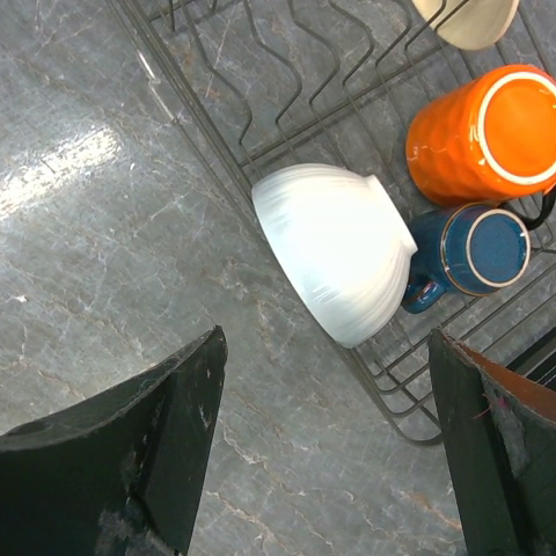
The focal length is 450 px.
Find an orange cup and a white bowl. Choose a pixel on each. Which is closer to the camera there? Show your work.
Orange cup: at (492, 139), depth ≈ 27.8 cm
White bowl: at (338, 236), depth ≈ 23.4 cm
Compare the depths: 23.4 < 27.8
Closer to the camera: white bowl
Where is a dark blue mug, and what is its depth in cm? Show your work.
Location: (472, 246)
Edges: (449, 208), (472, 295)
Apparent size = √((472 - 449)² + (295 - 208)²) = 90 px
Real size ≈ 6.0 cm
Distance from the camera = focal length · real size / apparent size = 450 · 6.0 / 90 = 30.0 cm
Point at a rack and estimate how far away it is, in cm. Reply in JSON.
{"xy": [269, 86], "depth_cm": 34.1}
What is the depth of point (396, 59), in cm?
36.9
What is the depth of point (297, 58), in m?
0.346
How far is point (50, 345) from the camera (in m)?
0.310
